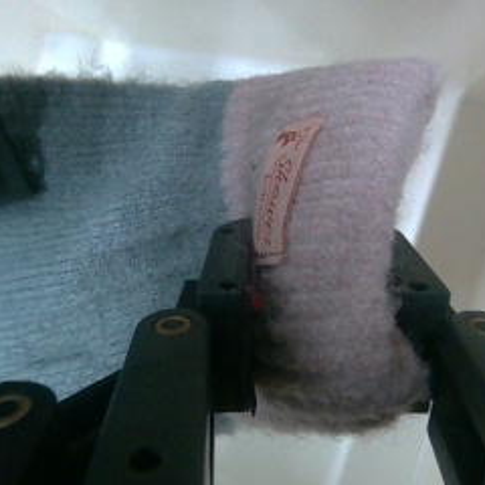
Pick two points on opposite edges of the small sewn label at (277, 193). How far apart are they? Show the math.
Real size ≈ 3.4 cm
Opposite edges: (257, 263), (299, 122)
Apparent size = √((299 − 257)² + (263 − 122)²) = 147 px
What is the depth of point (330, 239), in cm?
8.5
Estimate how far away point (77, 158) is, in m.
0.12
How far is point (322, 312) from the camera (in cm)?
8.1
